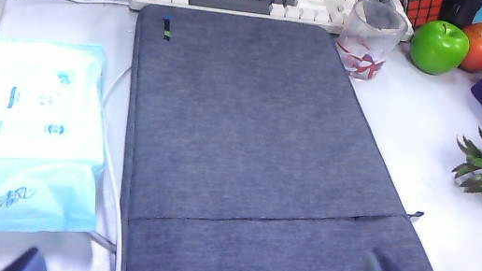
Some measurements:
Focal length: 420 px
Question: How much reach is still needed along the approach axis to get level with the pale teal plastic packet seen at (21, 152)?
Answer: ~19.9 centimeters

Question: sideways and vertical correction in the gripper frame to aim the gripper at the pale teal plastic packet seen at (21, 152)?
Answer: 16.6 centimeters left, 12.9 centimeters down

